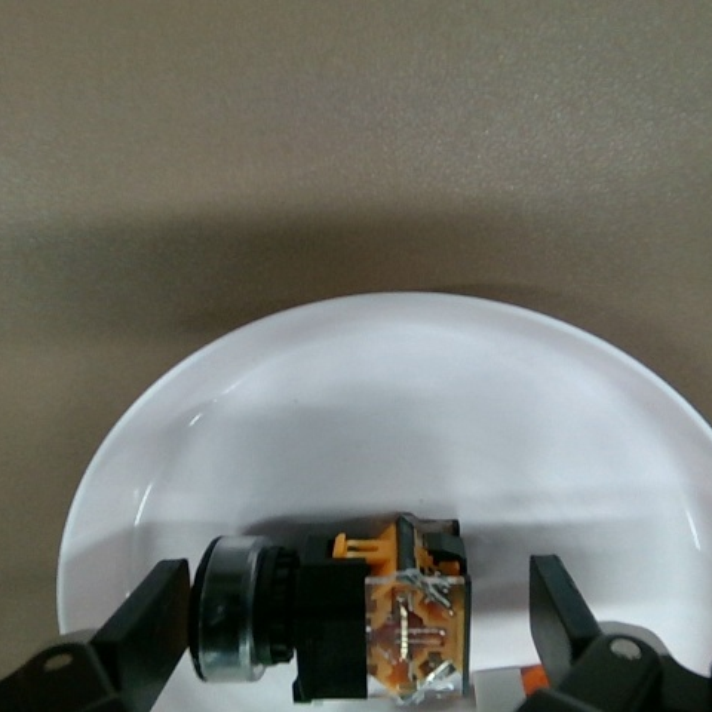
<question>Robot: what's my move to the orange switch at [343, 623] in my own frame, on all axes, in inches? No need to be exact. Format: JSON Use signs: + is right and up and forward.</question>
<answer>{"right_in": 0, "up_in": 0, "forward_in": -1}</answer>
